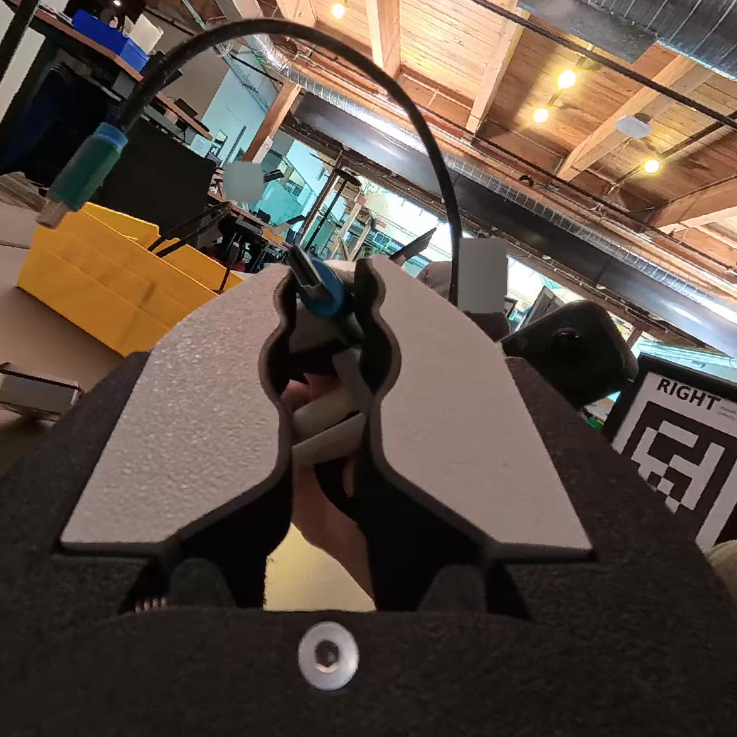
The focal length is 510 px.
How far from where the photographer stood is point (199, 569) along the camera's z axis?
0.062 m

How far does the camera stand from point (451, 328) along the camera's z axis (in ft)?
0.337

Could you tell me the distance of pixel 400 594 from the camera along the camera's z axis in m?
0.154

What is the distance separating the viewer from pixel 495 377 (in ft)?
0.304

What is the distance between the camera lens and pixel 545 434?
3.28 inches

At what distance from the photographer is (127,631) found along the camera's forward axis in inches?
2.11

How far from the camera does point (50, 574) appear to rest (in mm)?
61
